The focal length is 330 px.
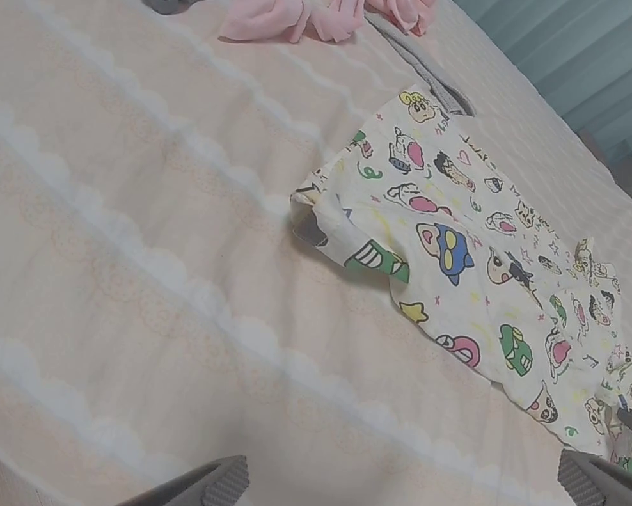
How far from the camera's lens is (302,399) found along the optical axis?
16.4cm

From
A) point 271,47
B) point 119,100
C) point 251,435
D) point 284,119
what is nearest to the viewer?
point 251,435

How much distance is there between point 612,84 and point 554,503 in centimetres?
176.1

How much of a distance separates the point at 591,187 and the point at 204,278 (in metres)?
1.02

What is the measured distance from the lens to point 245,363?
0.16 meters

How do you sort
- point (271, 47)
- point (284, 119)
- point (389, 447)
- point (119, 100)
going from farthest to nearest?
point (271, 47), point (284, 119), point (119, 100), point (389, 447)

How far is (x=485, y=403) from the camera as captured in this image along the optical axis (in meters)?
0.21

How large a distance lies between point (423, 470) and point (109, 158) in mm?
259

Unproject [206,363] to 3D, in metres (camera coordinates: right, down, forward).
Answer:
(-0.053, 0.051, 0.153)

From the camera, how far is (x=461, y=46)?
67.0cm

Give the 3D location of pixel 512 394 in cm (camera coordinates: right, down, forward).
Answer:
(15.8, 11.6, 22.4)

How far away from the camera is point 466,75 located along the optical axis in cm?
56.8

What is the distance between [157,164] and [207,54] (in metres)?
0.12

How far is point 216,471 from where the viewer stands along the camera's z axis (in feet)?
0.28

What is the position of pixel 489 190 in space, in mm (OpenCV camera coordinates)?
(205, -81, 364)

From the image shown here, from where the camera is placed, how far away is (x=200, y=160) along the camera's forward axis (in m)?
0.20

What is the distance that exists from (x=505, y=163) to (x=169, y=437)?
0.52 m

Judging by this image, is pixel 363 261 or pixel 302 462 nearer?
pixel 302 462

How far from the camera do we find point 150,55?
8.84 inches

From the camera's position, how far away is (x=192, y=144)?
208 mm

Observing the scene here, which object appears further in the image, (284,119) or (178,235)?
(284,119)

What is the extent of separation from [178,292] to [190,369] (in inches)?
1.48
